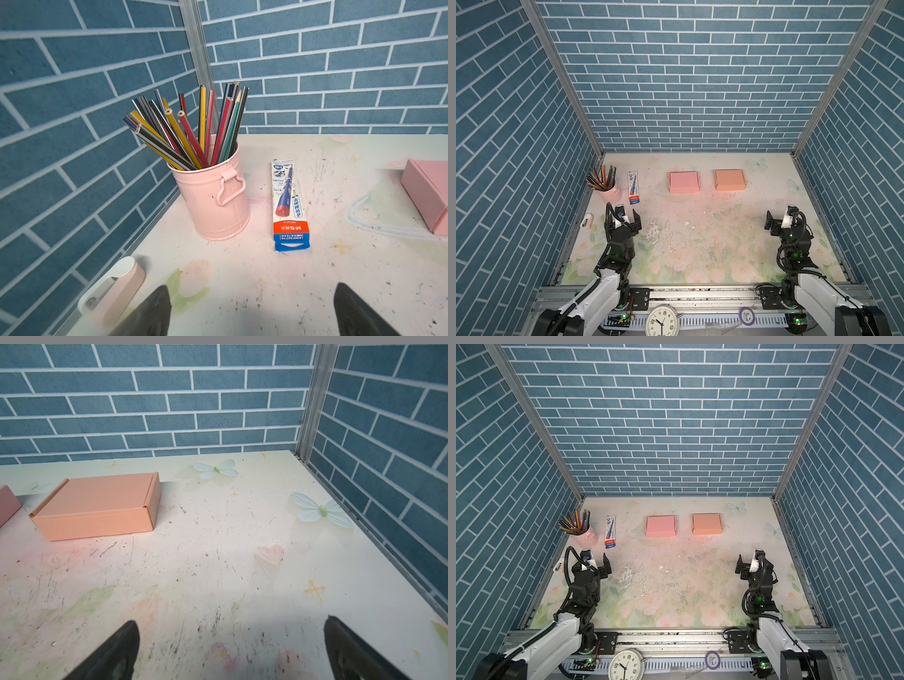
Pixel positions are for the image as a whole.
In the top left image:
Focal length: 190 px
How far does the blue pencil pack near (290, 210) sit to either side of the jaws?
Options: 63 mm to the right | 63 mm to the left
63 mm to the right
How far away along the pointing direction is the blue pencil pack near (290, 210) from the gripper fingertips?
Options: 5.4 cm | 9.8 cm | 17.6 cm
17.6 cm
